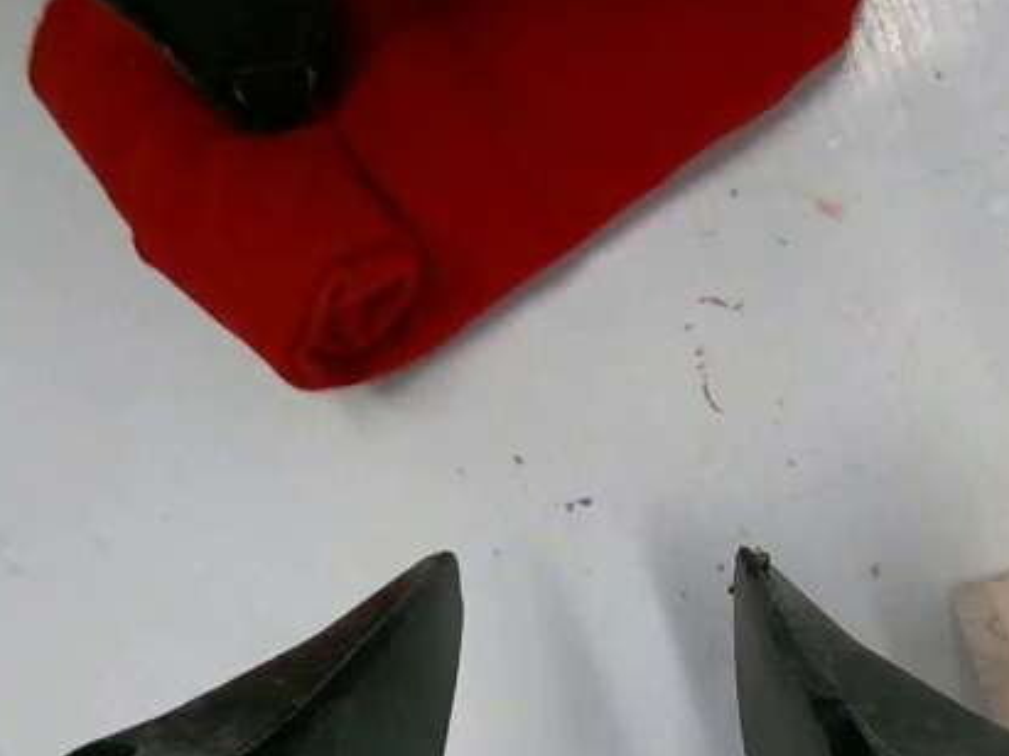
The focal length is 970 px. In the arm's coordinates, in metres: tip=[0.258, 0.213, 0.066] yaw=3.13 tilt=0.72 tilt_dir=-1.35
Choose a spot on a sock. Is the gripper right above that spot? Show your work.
Sock: at (560, 35)
Where the gripper would land: (657, 498)
Gap right in the picture ≈ -0.018 m
Gap up in the picture ≈ 0.091 m
Picture right, in the arm's axes = (cos(yaw), sin(yaw)) = (cos(3.13), sin(3.13)) = (-1.000, 0.012)
Picture up, in the arm's axes = (-sin(yaw), cos(yaw)) = (-0.012, -1.000)
Move = gap right * picture right + gap up * picture up = -0.018 * (-1.000, 0.012) + 0.091 * (-0.012, -1.000) = (0.017, -0.091) m
Target = tip + move = (0.258, 0.213) + (0.017, -0.091) = (0.275, 0.122) m
Distance to move = sqrt(0.017^2 + (-0.091)^2) = 0.093 m
Lined up (within 0.02 m)? 0.093 >= 0.02, so no
